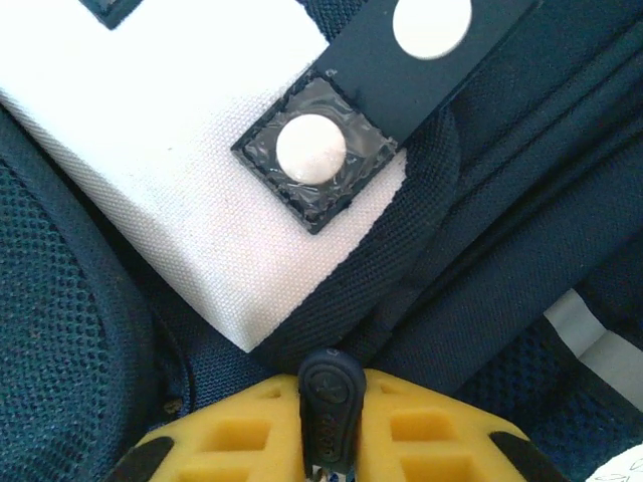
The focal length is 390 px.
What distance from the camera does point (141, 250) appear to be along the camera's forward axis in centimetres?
8.8

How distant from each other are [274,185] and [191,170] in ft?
0.060

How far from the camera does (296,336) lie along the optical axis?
84mm

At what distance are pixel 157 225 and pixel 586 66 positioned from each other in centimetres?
9.8

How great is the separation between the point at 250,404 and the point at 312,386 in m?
0.012

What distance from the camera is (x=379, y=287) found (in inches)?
3.22

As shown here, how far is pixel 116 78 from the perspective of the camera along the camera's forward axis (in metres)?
0.082

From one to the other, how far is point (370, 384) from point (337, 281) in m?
0.022

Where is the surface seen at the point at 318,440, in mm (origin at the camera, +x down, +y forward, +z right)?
(40, 78, -1)

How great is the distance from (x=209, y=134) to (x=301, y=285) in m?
0.037

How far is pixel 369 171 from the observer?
0.253 ft

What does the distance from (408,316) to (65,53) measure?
0.311 feet

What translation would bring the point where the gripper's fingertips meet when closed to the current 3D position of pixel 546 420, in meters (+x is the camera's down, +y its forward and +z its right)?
(0.009, 0.002, 0.053)

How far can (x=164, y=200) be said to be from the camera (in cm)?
8.3

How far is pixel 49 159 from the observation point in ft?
0.287

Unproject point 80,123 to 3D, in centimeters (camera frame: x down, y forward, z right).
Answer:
(-2.5, 8.3, -5.2)

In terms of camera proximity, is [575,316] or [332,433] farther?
[575,316]

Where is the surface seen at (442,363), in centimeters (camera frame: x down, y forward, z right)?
(2.8, 9.0, 2.7)

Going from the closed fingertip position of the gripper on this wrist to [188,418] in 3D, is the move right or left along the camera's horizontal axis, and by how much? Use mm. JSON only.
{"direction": "left", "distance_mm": 25}

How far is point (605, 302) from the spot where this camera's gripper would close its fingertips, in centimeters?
7.1

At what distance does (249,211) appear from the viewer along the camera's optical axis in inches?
3.23

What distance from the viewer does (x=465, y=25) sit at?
71 millimetres

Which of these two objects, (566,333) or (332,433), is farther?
(566,333)
